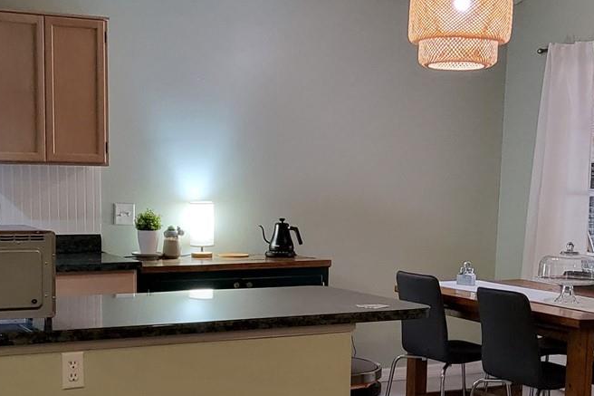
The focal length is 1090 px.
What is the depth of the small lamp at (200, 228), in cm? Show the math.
Edges: (200, 200), (200, 255)
True size ≈ 31.4 cm
Apparent size = 255 − 200 = 55 px
Distance = focal length × true size / apparent size = 1090 × 31.4 / 55 = 622.3 cm
